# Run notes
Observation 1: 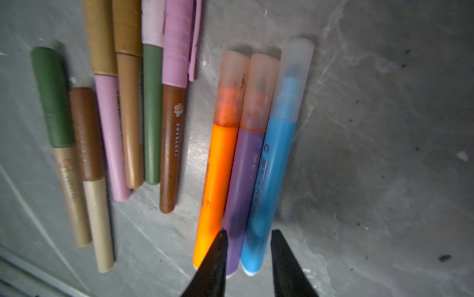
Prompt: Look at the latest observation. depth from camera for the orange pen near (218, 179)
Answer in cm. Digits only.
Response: 9.9

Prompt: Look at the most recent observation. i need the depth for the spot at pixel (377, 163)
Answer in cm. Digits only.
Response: 9.6

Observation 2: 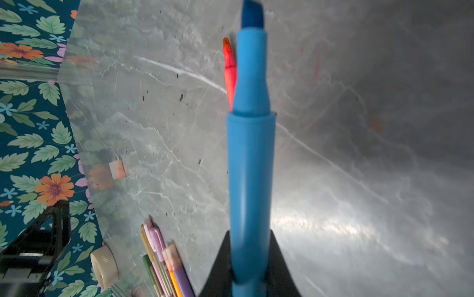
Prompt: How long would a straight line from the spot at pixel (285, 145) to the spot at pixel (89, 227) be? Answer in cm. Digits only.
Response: 86.8

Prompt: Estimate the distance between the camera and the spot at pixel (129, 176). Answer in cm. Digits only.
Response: 35.2

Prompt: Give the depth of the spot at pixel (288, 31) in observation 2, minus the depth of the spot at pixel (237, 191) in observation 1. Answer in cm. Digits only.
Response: 2.5

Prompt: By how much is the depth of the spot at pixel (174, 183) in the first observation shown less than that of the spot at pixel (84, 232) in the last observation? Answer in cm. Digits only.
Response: 51.8

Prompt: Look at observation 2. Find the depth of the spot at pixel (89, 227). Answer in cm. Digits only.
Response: 64.0

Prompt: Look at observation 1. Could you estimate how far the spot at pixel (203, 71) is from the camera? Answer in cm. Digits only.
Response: 9.9

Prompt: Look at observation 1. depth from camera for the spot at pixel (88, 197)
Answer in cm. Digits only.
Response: 11.9

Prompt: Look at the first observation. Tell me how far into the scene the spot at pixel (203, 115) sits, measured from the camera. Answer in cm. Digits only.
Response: 10.5

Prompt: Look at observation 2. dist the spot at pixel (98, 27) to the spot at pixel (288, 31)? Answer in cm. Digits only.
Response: 38.6

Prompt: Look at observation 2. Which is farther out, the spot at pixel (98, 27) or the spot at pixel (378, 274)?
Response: spot at pixel (98, 27)

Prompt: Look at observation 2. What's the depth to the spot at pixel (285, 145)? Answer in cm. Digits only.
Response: 14.0

